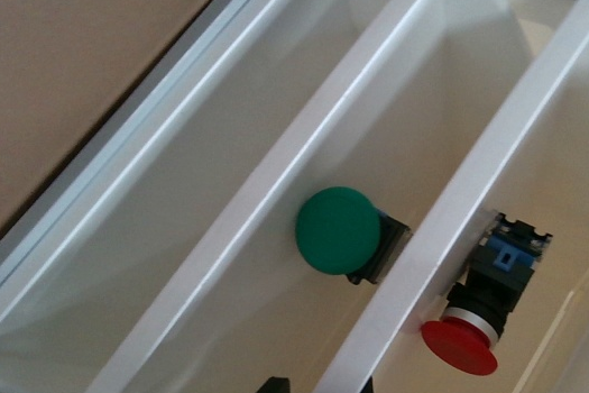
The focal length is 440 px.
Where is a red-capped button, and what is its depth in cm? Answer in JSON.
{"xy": [461, 346], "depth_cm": 19.6}
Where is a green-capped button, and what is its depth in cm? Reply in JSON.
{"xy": [337, 228], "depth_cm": 18.2}
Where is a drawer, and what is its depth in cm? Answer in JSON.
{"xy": [425, 248], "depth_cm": 13.0}
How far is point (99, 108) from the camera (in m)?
0.187
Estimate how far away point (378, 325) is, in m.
0.126
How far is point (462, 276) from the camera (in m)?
0.208
